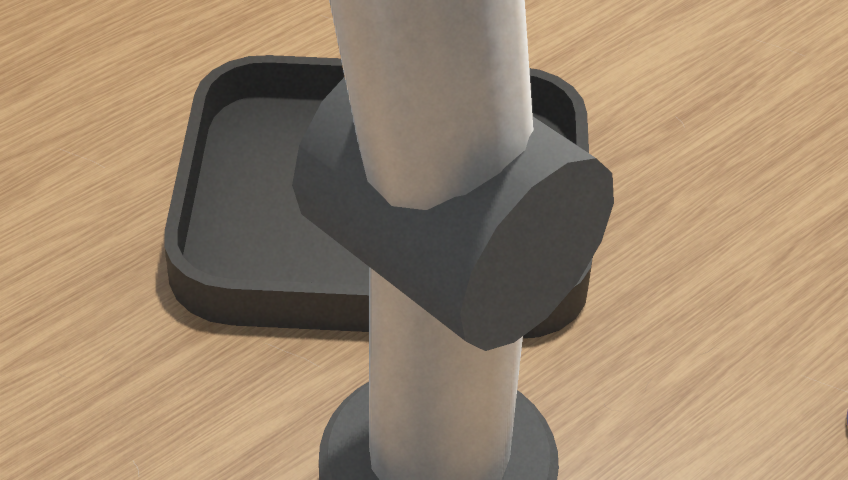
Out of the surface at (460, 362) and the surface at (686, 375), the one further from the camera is the surface at (686, 375).
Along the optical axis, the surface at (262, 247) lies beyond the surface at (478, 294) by 27.3 centimetres.
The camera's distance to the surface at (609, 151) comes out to 87.0 centimetres.
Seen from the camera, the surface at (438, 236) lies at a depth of 53.0 centimetres.
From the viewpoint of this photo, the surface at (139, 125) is 87.5 centimetres away.
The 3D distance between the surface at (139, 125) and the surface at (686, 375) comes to 32.9 centimetres.
